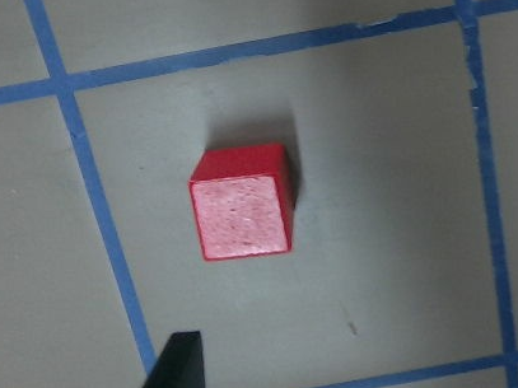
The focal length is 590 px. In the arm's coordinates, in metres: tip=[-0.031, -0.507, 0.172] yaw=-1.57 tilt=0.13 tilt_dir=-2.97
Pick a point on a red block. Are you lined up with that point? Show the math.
Red block: pixel (241, 187)
Going straight down, the gripper lands at: (348, 144)
Offset right in the picture ~ -0.059 m
Offset up in the picture ~ -0.008 m
Picture right, in the arm's axes = (cos(yaw), sin(yaw)) = (cos(-1.57), sin(-1.57)) = (0.001, -1.000)
Picture up, in the arm's axes = (-sin(yaw), cos(yaw)) = (1.000, 0.001)
Move = offset right * picture right + offset up * picture up = -0.059 * (0.001, -1.000) + (-0.008) * (1.000, 0.001) = (-0.008, 0.059) m
Goal = tip + move = (-0.031, -0.507) + (-0.008, 0.059) = (-0.039, -0.448) m
Length of the move = sqrt((-0.008)**2 + 0.059**2) = 0.060 m
Lined up (within 0.02 m)? 0.060 >= 0.02, so no
